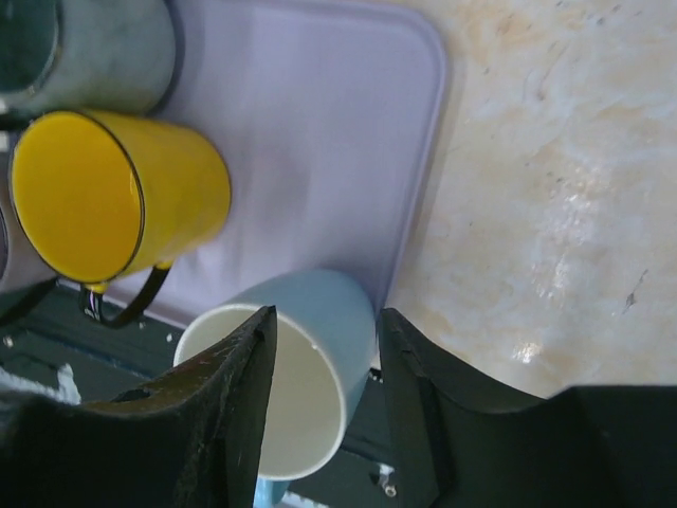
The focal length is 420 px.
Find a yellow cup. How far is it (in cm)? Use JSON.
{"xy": [119, 193], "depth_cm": 27.2}
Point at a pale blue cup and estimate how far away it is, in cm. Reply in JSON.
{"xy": [325, 311], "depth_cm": 19.4}
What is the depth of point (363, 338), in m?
0.21
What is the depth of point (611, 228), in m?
0.21
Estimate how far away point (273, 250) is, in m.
0.27
